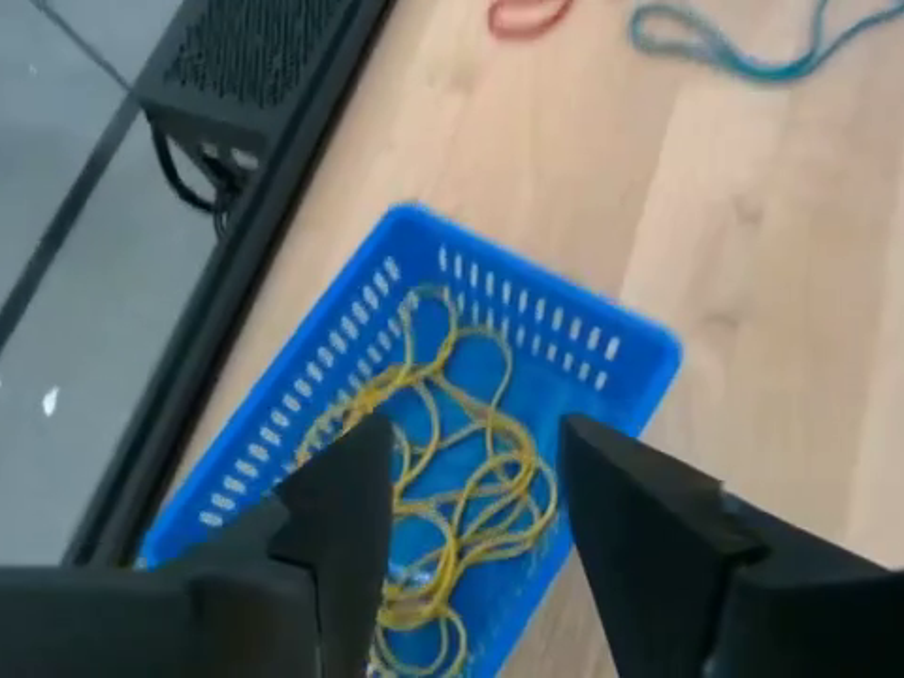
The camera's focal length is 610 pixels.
The left/right gap between the gripper fingers and the blue basket located at (596, 356) measures 50 mm to the right.
To be level with the blue basket located at (596, 356), the gripper must still advance 104 mm.
